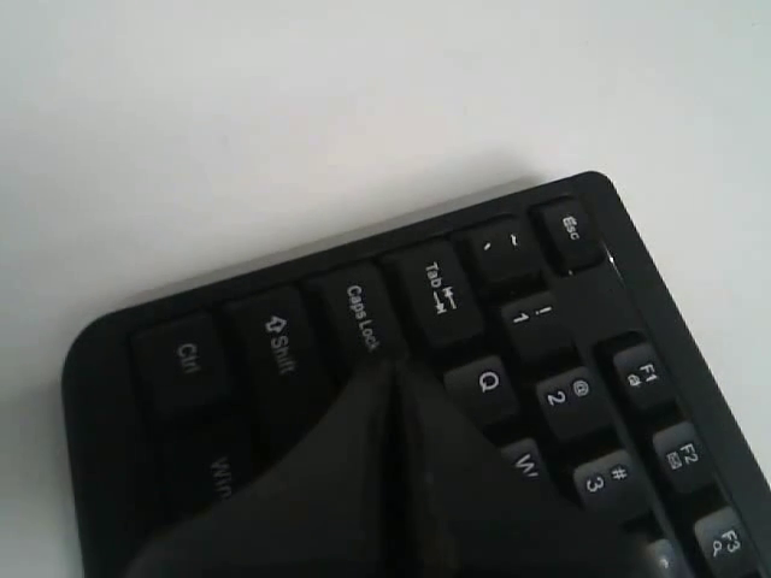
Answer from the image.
Distance from the fingertips to the keyboard at column 528, row 295: 4.7 centimeters.
